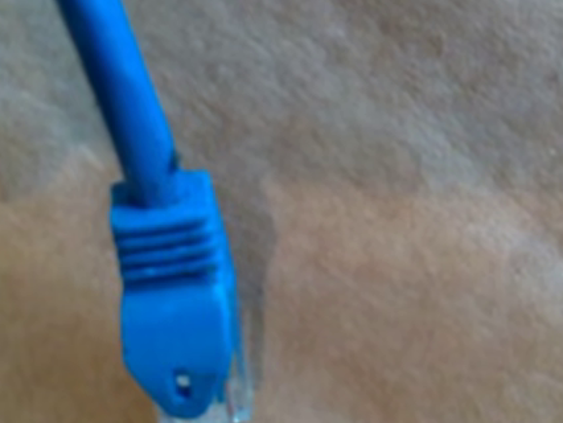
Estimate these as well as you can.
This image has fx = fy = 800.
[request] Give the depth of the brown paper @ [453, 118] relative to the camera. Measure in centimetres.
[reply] 10.5
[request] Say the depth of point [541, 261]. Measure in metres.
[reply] 0.110
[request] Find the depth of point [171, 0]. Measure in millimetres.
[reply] 104
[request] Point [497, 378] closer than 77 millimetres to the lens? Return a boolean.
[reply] false
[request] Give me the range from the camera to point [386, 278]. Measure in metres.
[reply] 0.113
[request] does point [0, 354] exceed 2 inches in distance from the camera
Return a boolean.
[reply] true
